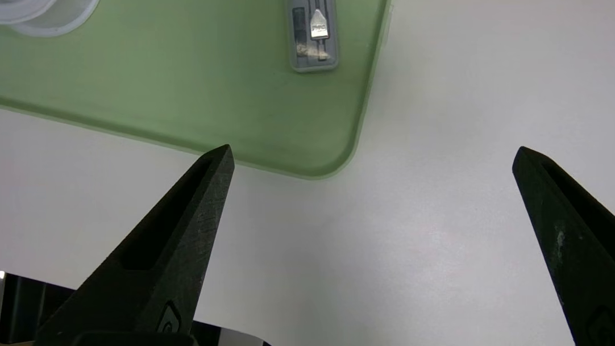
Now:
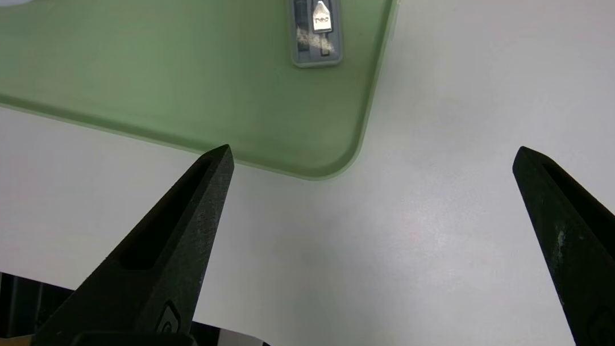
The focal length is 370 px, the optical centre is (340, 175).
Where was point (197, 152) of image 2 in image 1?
[198, 153]
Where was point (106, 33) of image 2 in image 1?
[114, 41]
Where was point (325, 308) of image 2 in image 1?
[323, 307]
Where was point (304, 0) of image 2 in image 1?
[302, 9]
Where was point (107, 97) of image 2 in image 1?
[114, 101]
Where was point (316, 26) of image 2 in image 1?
[314, 33]
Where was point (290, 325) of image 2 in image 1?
[288, 324]
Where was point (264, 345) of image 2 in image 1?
[265, 345]
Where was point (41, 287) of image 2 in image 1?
[44, 288]
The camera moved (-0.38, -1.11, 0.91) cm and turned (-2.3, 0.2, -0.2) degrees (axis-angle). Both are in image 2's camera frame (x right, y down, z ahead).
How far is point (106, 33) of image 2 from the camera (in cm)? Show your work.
Match in image 1: (114, 41)
Lens distortion: small
Without the rotation = (114, 41) rotated by (2.3, -0.2, 0.2) degrees = (109, 23)
Disparity in y = 23 - 33 = -10 px
Pixels from centre = 23 - 175 = -152 px
Depth = (focal length × move down - pixels from centre × move ahead) / disparity = (370 × (-1.11) - (-152) × 0.91) / (-10) = (-410.7 - (-138.32)) / (-10) = -272.38 / (-10) = 27.2 cm
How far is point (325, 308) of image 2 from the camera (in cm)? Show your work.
Match in image 1: (323, 307)
Lens distortion: small
Without the rotation = (323, 307) rotated by (2.3, -0.2, 0.2) degrees = (322, 290)
Disparity in y = 290 - 308 = -18 px
Pixels from centre = 290 - 175 = 115 px
Depth = (focal length × move down - pixels from centre × move ahead) / disparity = (370 × (-1.11) - 115 × 0.91) / (-18) = (-410.7 - 104.65) / (-18) = -515.35 / (-18) = 28.6 cm
